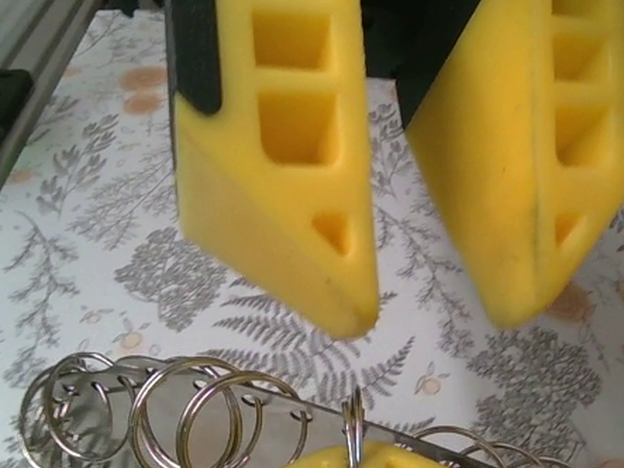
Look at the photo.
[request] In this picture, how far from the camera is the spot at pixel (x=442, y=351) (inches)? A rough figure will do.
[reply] about 10 inches
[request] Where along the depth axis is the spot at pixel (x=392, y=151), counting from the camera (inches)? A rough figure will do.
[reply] about 15 inches
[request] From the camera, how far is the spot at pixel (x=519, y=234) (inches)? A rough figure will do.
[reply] about 3 inches
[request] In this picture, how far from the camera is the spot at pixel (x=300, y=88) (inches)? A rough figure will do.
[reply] about 3 inches
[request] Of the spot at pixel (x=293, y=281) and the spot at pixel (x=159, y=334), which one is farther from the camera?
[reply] the spot at pixel (x=159, y=334)
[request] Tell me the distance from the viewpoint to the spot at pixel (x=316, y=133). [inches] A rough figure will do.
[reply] about 3 inches
